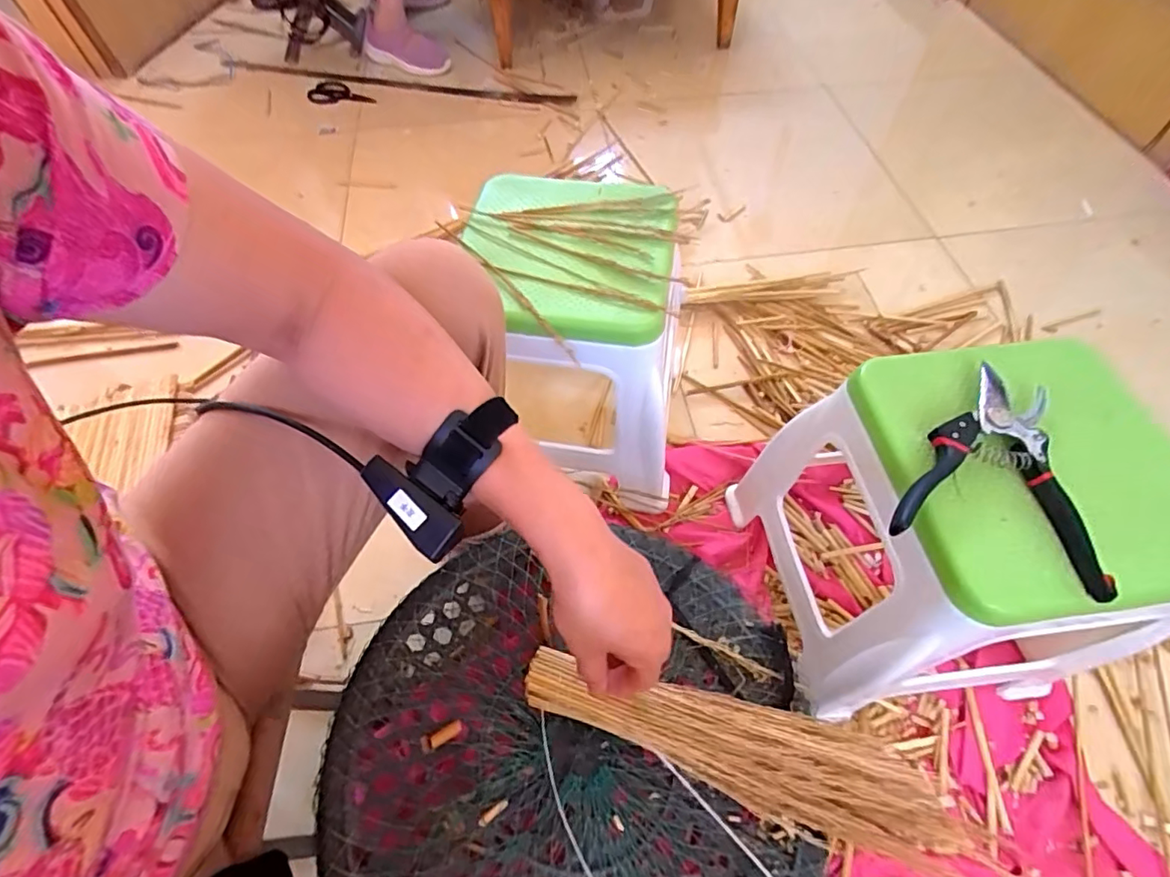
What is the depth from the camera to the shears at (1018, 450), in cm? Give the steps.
Edges: (890, 519), (1118, 593)
Physical size parallel to the image plane ≈ 18.8 cm
Apparent size = √((1118 - 890)² + (593 - 519)²) = 240 px
Focal length ≈ 540 px
Depth = focal length × physical size / apparent size = 540 × 18.8 / 240 = 42.3 cm
